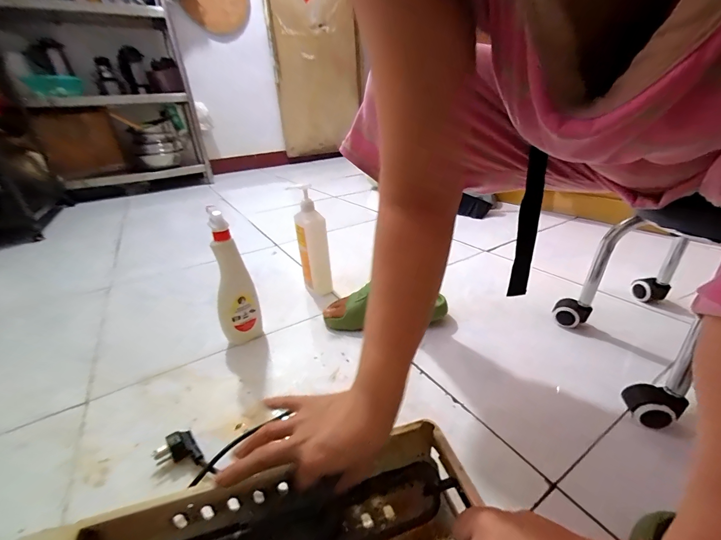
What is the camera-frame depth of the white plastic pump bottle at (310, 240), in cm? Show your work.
Opposite edges: (303, 184), (322, 296)
True size parallel to the image plane ≈ 26.8 cm
Size in the image = √((322 - 303)² + (296 - 184)²) = 114 px
Focal length ≈ 320 px
Depth = focal length × true size / size in the image = 320 × 26.8 / 114 = 75.2 cm
